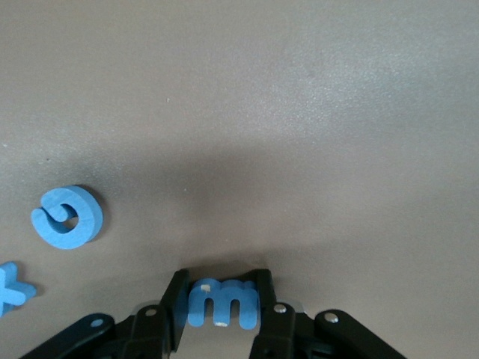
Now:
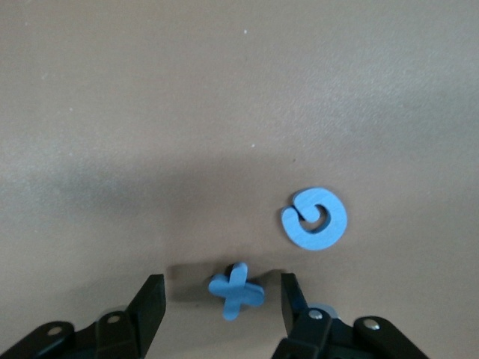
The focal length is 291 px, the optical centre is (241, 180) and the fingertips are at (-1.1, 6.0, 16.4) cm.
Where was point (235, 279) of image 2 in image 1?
out of view
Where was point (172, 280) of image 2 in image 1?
out of view
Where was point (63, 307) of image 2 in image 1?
out of view
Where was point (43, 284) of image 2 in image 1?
out of view
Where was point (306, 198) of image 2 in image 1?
[51, 198]
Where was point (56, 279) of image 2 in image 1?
out of view
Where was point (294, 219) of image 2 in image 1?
[43, 219]
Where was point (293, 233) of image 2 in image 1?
[44, 233]
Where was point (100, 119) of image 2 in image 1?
out of view
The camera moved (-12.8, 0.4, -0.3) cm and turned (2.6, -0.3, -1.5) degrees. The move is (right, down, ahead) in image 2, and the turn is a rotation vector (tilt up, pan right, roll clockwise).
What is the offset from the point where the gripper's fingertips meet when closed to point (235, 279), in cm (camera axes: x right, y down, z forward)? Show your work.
Same point in image 1: out of view, so can't triangulate
Estimated depth ≈ 15.3 cm
Right of the camera = (x - centre x) × depth / focal length = (235 - 241) × 15.3 / 291 = -0.3 cm
Down from the camera = (y - centre y) × depth / focal length = (279 - 180) × 15.3 / 291 = 5.2 cm
Offset = (right, down, depth) - fingertips = (-0.3, 5.2, 15.3) - (-1.1, 6.0, 16.4) = (0.8, -0.8, -1.1) cm
Is that point where the fingertips would close? yes
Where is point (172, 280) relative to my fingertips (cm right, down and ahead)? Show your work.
Same point in image 1: out of view, so can't triangulate
Estimated depth ≈ 16.1 cm
Right of the camera = (x - centre x) × depth / focal length = (172 - 241) × 16.1 / 291 = -3.8 cm
Down from the camera = (y - centre y) × depth / focal length = (280 - 180) × 16.1 / 291 = 5.5 cm
Offset = (right, down, depth) - fingertips = (-3.8, 5.5, 16.1) - (-1.1, 6.0, 16.4) = (-2.7, -0.5, -0.3) cm
Is that point where the fingertips would close? maybe
